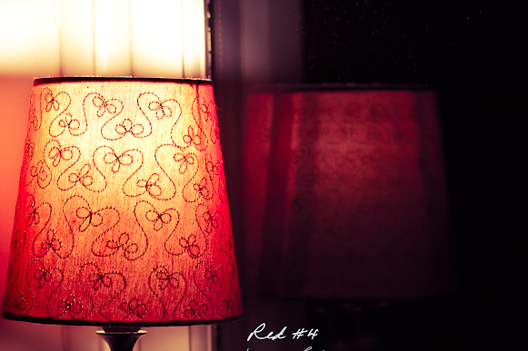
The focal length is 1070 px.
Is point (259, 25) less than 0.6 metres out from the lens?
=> no
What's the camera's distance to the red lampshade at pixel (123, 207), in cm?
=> about 88.4 centimetres
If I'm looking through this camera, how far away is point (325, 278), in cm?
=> about 102.1 centimetres
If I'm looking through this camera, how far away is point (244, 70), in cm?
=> about 107.8 centimetres
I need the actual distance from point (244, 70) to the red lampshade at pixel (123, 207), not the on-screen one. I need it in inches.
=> about 10.4 inches
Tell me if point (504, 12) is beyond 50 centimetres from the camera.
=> yes
